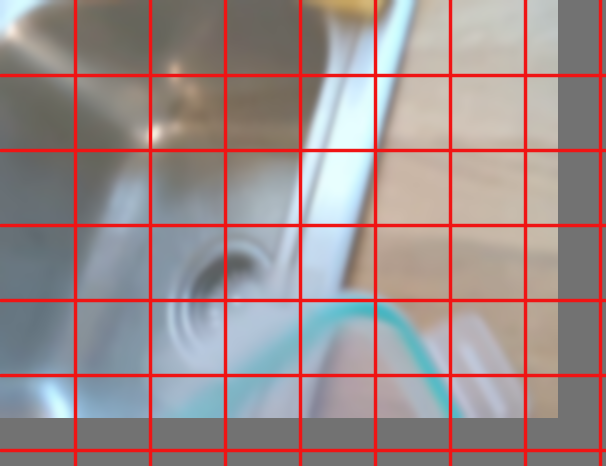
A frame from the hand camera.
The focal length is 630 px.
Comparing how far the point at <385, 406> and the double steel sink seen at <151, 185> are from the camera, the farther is the double steel sink seen at <151, 185>.
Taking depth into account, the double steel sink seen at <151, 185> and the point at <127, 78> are 10.1 centimetres apart.
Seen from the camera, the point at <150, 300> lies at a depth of 56.2 centimetres.
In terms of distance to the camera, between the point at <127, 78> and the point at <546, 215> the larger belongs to the point at <127, 78>.
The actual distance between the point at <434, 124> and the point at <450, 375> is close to 12.0 centimetres.
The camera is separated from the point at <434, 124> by 31.1 centimetres.
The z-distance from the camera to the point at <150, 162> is 61.1 centimetres.
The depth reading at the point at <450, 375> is 26.8 centimetres.
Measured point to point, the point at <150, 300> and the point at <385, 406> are 32.7 centimetres apart.
